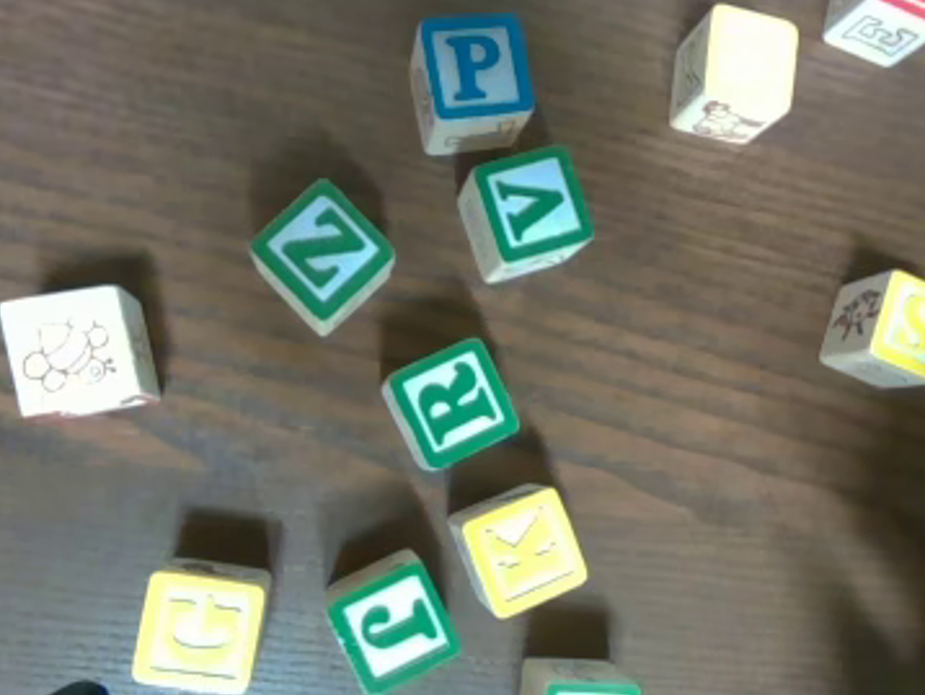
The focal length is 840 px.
Was the camera aimed too far left to have the yellow block at 205,600 centred?
Answer:
no
Is the horizontal gap from the yellow block at 205,600 to the right edge bigger than half the image width?
Answer:
yes
